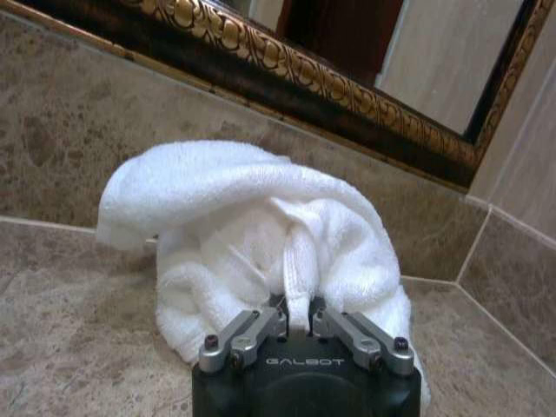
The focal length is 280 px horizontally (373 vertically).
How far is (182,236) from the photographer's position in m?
0.207

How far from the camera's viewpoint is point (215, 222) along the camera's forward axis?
0.651 feet

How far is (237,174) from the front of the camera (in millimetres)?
187

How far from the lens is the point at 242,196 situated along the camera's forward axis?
0.617ft

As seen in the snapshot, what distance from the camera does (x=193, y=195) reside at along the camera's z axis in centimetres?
18.4

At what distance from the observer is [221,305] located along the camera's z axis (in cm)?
20.2

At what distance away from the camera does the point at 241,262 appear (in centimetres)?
19.8
